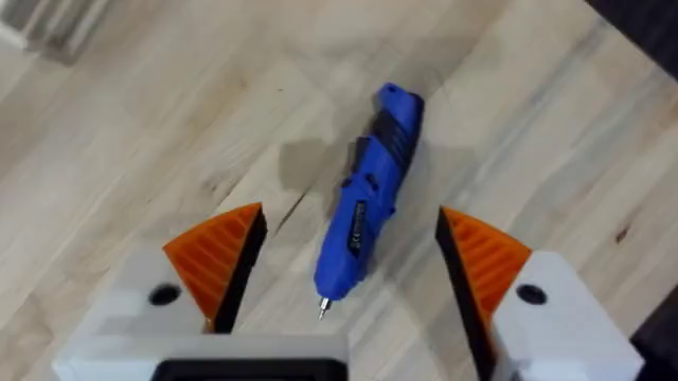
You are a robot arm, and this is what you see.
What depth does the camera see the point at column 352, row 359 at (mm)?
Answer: About 405 mm from the camera.
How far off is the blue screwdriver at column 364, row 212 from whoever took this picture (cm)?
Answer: The camera is 34.8 cm from the blue screwdriver at column 364, row 212.
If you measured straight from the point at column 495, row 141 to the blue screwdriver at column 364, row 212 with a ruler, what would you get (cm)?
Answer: It comes to 15.6 cm.
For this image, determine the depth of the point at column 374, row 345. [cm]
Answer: 40.4 cm.
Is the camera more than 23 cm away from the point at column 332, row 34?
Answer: Yes
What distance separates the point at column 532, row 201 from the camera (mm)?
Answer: Around 394 mm.
